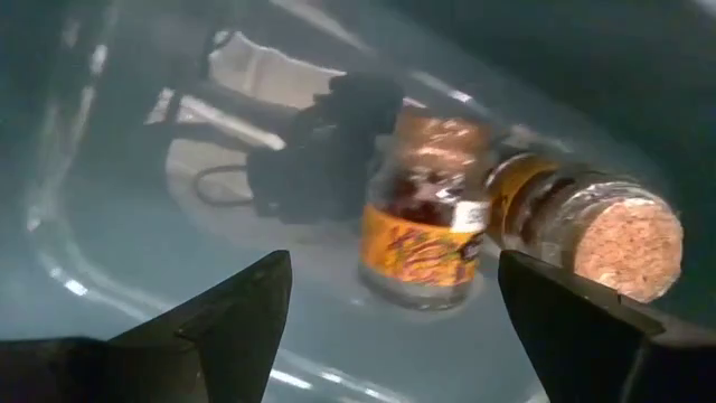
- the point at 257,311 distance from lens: 3.2 in
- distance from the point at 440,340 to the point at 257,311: 4.3 in
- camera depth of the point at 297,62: 5.3 in
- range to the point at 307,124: 5.5 in
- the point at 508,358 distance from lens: 6.6 in
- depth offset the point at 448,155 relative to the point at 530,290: 0.8 in
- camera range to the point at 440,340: 6.5 in
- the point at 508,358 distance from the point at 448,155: 4.4 in
